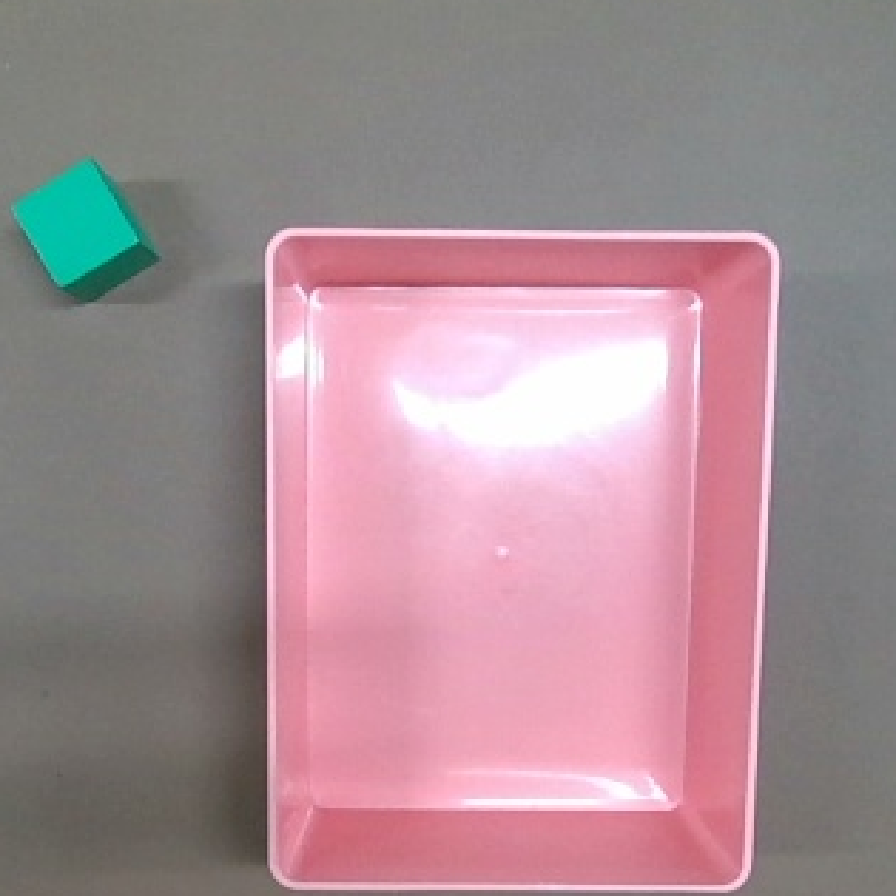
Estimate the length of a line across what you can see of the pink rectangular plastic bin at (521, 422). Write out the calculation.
Physical span ~ 33.0 cm
Edges: (523, 234), (523, 886)
Apparent span = 886 - 234 = 652 px
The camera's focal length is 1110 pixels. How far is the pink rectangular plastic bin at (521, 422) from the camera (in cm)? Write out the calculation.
Distance = focal length * physical span / apparent span = 1110 * 33.0 / 652 = 56.2 cm
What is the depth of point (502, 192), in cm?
60.7
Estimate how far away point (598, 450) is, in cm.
62.5
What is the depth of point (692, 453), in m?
0.624
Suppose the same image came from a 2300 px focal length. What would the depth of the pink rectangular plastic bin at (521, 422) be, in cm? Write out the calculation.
Distance = focal length * physical span / apparent span = 2300 * 33.0 / 652 = 116.4 cm
